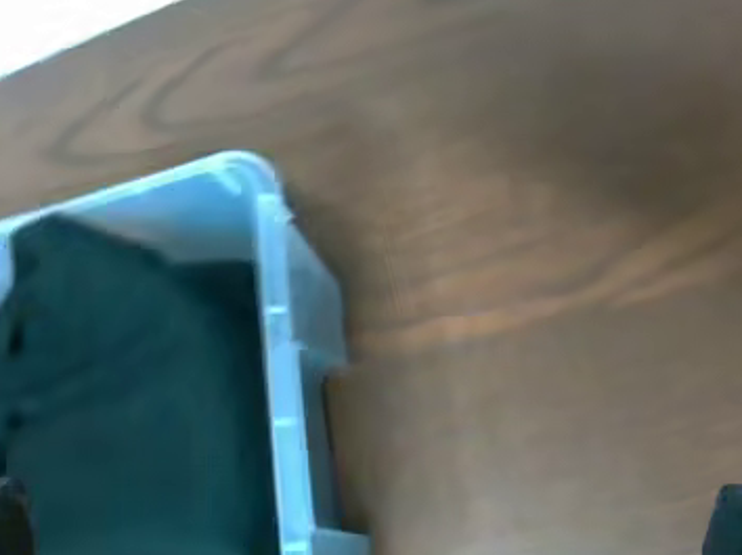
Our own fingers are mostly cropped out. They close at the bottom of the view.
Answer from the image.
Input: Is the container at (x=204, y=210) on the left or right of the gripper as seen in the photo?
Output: Left
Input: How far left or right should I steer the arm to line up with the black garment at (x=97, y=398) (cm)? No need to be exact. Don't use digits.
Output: Left: thirteen centimetres
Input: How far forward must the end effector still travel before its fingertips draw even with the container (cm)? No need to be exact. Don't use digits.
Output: Twenty-seven centimetres
